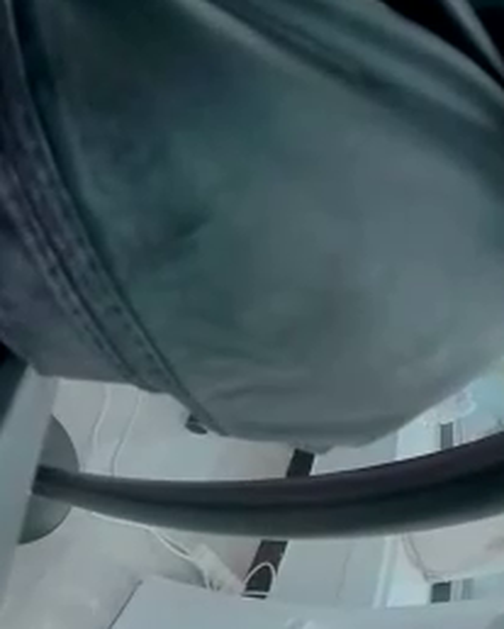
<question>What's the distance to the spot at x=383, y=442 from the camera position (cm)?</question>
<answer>115.2</answer>
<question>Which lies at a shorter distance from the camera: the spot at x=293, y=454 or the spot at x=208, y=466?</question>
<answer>spot at x=208, y=466</answer>
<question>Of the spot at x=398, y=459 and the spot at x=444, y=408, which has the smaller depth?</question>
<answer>spot at x=398, y=459</answer>
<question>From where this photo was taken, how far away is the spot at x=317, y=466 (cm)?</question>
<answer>124.7</answer>
